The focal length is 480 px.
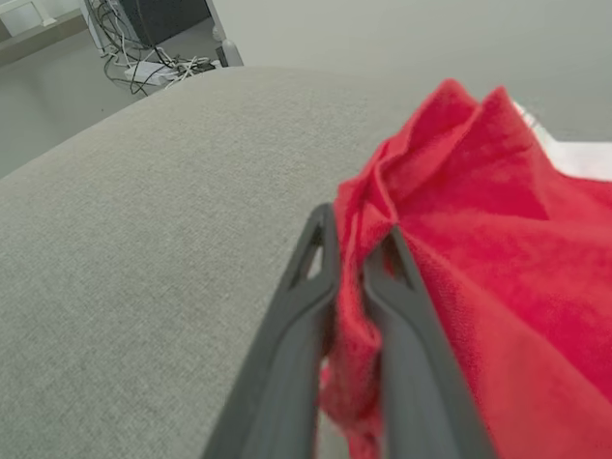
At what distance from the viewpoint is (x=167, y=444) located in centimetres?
19.3

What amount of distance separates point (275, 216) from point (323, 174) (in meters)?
0.05

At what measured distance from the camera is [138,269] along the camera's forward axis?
0.28 m

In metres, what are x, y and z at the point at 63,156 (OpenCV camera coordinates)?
(-0.226, -0.070, 0.463)

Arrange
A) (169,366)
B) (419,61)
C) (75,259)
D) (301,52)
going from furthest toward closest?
(301,52) > (419,61) > (75,259) > (169,366)

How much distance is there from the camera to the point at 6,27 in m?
2.11

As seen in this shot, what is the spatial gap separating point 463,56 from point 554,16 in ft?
0.47

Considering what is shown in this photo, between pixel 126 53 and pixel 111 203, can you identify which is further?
pixel 126 53

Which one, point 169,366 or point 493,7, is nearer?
point 169,366

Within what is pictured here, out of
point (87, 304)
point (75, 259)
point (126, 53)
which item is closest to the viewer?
point (87, 304)

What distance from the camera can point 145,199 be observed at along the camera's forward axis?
0.35 m

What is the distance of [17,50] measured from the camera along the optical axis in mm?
2106

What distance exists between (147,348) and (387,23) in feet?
2.10

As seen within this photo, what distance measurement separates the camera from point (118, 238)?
1.034 feet

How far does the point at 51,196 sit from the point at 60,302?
14.9 centimetres

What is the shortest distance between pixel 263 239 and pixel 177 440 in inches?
4.38

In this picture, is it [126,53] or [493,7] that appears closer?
[493,7]

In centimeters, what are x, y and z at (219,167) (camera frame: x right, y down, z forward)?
(-6.2, -4.6, 35.2)

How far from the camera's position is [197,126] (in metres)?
0.43

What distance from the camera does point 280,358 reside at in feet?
0.24

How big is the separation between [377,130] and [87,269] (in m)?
0.21

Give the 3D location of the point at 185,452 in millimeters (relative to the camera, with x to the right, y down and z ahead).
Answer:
(-45, 83, 188)

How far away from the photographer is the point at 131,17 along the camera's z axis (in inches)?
66.09
